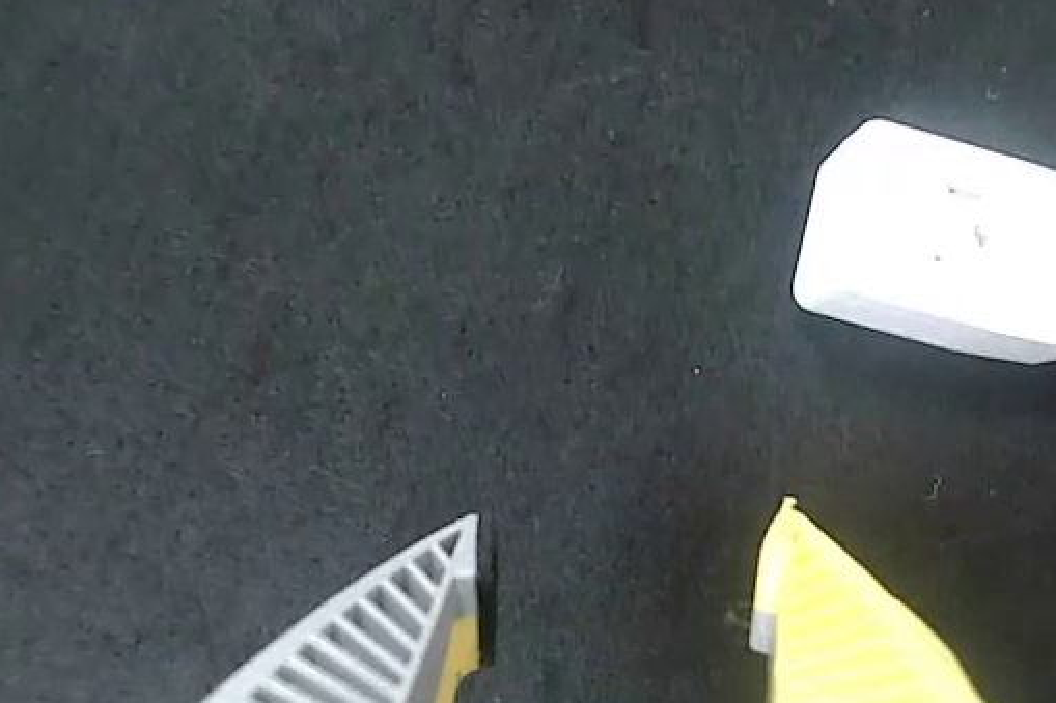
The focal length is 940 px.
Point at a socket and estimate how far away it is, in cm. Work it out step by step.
Position in the image: (963, 266)
Endpoints: (963, 353), (1018, 157)
Span in pixels = √((1018 - 963)² + (353 - 157)²) = 204 px
Real span ≈ 3.3 cm
Depth = focal length × real span / span in pixels = 940 × 3.3 / 204 = 15.2 cm
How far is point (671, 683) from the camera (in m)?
0.165
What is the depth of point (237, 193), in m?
0.180
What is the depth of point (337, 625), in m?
0.102
